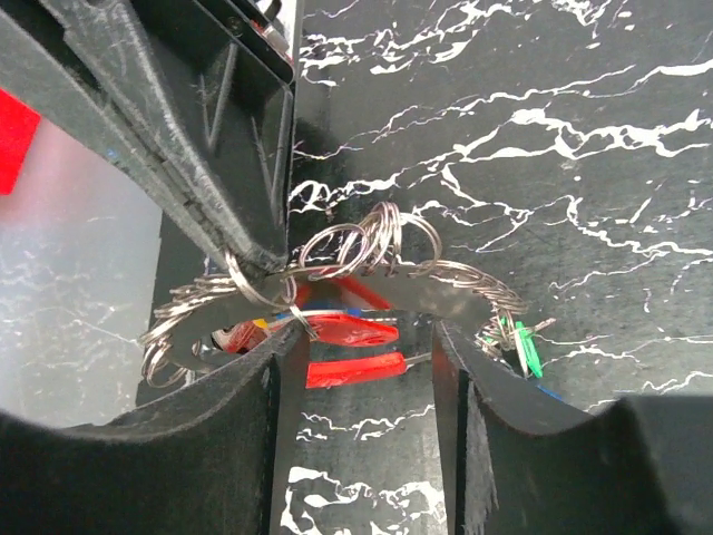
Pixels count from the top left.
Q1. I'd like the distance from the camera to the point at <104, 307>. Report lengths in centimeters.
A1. Approx. 43.7 cm.

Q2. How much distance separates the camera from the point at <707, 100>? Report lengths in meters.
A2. Approx. 0.263 m.

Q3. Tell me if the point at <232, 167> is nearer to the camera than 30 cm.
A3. Yes.

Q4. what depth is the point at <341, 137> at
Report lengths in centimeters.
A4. Approx. 37.9 cm.

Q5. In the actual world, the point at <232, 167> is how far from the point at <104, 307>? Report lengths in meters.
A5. Approx. 0.360 m.

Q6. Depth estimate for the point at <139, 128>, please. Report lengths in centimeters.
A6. Approx. 12.9 cm.

